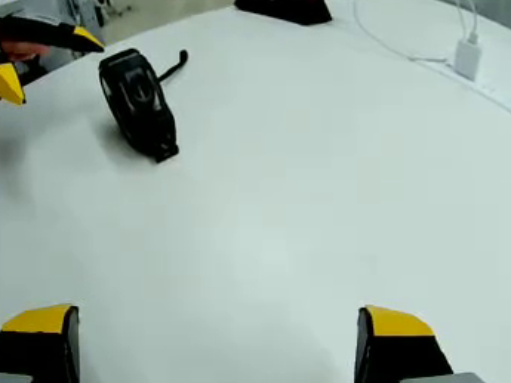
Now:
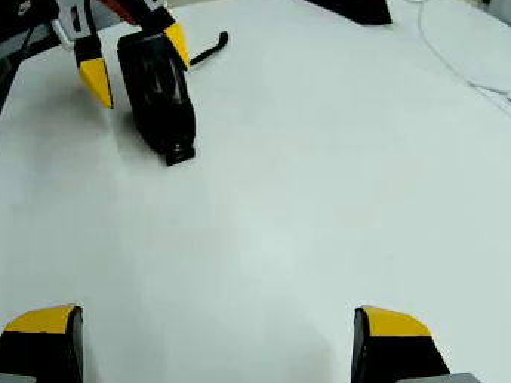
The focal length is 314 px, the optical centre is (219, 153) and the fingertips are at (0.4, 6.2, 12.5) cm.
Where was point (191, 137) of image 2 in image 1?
[174, 136]
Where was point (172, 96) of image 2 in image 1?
[153, 103]
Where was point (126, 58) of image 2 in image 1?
[110, 76]
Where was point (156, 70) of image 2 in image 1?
[137, 81]
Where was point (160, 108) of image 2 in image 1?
[142, 115]
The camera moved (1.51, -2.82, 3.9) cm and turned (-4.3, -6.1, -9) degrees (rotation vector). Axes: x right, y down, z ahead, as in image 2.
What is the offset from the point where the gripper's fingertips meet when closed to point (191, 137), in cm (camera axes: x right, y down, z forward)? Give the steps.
Same point in image 1: (174, 136)
Lens distortion: small
Without the rotation = (174, 136) rotated by (4.3, 6.1, 9) degrees = (212, 108)
Disparity in y = 108 - 137 = -29 px
Pixels from centre = 108 - 153 = -45 px
Depth = (focal length * move down - pixels from centre * move ahead) / disparity = (314 * (-2.82) - (-45) * 3.9) / (-29) = (-885.48 - (-175.5)) / (-29) = -709.98 / (-29) = 24.5 cm
Right of the camera = (x - centre x) * depth / focal length = (191 - 219) * 24.5 / 314 = -2.2 cm
Down from the camera = (y - centre y) * depth / focal length = (137 - 153) * 24.5 / 314 = -1.2 cm
From the fingertips = (right, down, depth) - fingertips = (-2.2, -1.2, 24.5) - (0.4, 6.2, 12.5) = (-2.6, -7.4, 12.0) cm
Between the fingers? no
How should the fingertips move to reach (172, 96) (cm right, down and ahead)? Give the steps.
Same point in image 1: (153, 103)
Lens distortion: small
Without the rotation = (153, 103) rotated by (4.3, 6.1, 9) degrees = (197, 72)
Disparity in x = 197 - 172 = 25 px
Pixels from centre = 197 - 219 = -22 px
Depth = (focal length * move right - pixels from centre * move ahead) / disparity = (314 * 1.51 - (-22) * 3.9) / 25 = (474.14 - (-85.8)) / 25 = 559.94 / 25 = 22.4 cm
Right of the camera = (x - centre x) * depth / focal length = (172 - 219) * 22.4 / 314 = -3.4 cm
Down from the camera = (y - centre y) * depth / focal length = (96 - 153) * 22.4 / 314 = -4.1 cm
From the fingertips = (right, down, depth) - fingertips = (-3.4, -4.1, 22.4) - (0.4, 6.2, 12.5) = (-3.8, -10.3, 9.9) cm
Between the fingers? no
